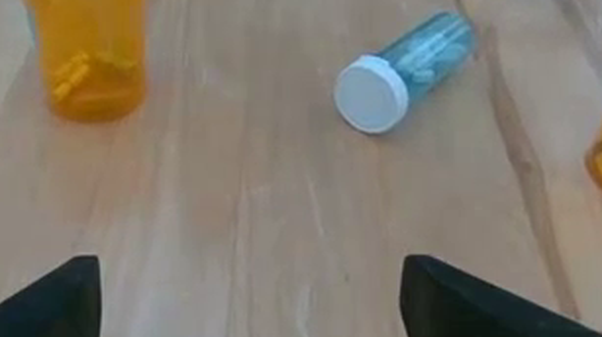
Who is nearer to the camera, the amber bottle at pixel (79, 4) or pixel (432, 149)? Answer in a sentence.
The amber bottle at pixel (79, 4) sits closer.
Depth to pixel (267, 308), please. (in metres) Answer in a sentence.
I'd say 0.179 m.
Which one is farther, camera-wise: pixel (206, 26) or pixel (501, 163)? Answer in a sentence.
Pixel (206, 26), it's more distant.
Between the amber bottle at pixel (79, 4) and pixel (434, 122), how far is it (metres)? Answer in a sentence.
I get 0.135 m.
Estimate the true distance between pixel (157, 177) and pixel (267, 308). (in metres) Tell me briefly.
Roughly 0.062 m in a straight line.
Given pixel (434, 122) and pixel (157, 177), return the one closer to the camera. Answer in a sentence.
It's pixel (157, 177).
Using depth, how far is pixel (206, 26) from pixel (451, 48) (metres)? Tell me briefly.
Around 0.103 m.
